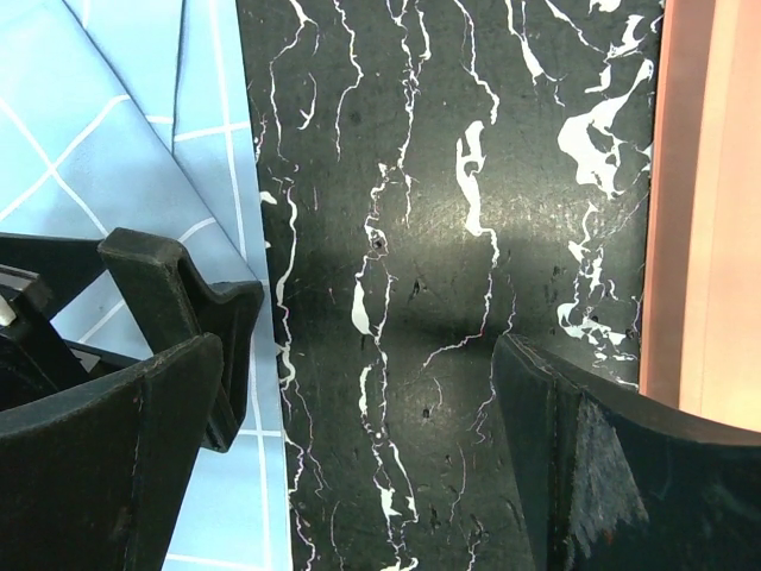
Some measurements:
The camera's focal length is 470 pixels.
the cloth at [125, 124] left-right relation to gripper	Left.
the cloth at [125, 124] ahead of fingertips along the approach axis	15 cm.
